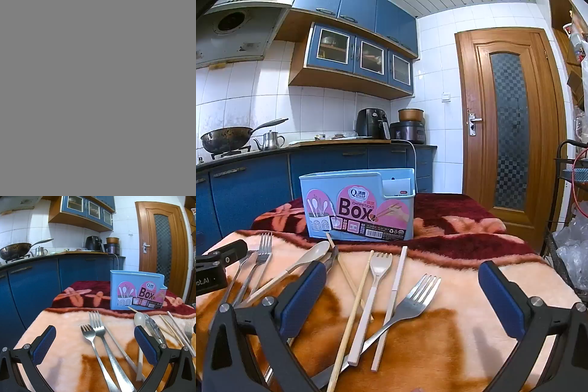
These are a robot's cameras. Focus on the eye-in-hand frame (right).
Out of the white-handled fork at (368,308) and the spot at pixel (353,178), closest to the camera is the white-handled fork at (368,308).
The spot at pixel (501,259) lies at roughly 20.2 cm from the camera.
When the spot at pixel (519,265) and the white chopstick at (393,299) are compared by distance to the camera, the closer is the white chopstick at (393,299).
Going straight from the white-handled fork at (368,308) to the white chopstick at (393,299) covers 2.7 cm.
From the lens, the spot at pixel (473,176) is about 133.1 cm away.
